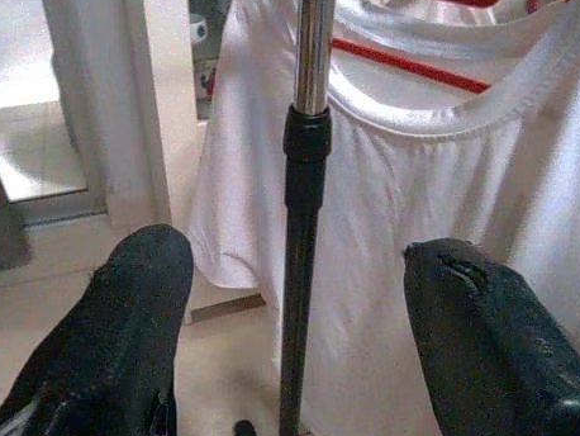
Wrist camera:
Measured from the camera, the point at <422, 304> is 93 millimetres away.
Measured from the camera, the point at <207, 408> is 953 millimetres away.
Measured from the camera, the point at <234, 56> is 444 millimetres away.
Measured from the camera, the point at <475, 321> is 74 millimetres away.
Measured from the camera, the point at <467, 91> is 329 millimetres away.
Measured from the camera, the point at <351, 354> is 490 millimetres away.
